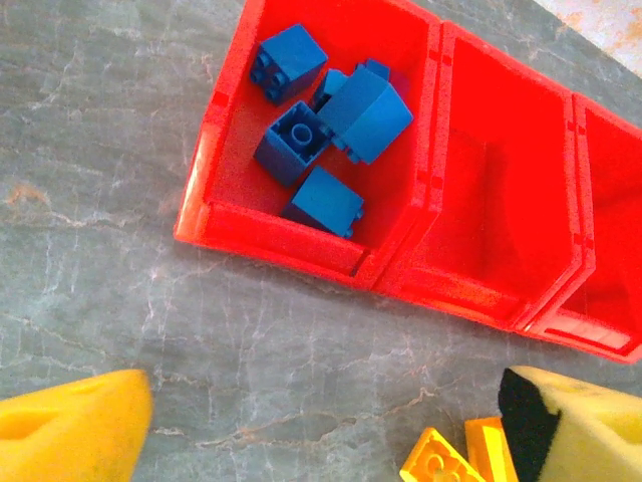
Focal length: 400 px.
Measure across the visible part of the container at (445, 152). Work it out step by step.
Actual size: about 18.4 cm
Opposite edges: (405, 300), (477, 38)
Apparent size = sqrt((477 - 405)^2 + (300 - 38)^2) = 272 px
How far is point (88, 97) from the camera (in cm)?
23.9
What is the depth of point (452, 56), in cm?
25.2
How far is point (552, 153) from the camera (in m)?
0.287
